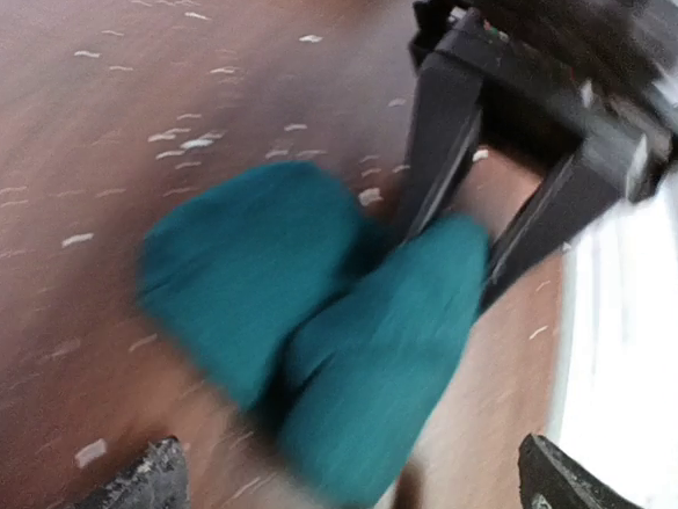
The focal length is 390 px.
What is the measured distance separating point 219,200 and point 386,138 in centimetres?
9.3

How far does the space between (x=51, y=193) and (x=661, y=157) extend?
8.25 inches

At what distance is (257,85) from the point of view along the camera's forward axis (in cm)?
17.6

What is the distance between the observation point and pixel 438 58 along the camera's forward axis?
0.104 m

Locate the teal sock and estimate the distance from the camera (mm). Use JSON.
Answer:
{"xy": [259, 288], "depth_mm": 117}

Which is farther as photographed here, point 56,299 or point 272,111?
point 272,111

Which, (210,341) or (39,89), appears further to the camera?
(39,89)

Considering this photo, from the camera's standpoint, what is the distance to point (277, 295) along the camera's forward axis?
118mm

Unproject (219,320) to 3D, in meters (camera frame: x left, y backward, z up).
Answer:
(0.035, -0.110, -0.019)

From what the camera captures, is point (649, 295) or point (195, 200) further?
point (649, 295)

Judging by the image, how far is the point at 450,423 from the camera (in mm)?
130

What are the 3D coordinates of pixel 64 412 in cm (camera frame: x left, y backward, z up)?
(8.6, -9.5, -4.8)

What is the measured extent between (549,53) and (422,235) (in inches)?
2.62

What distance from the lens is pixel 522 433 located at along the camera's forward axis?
137 millimetres

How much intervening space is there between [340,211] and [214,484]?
102 millimetres

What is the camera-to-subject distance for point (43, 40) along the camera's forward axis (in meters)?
0.152

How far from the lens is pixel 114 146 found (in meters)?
0.139

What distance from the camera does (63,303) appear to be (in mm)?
109
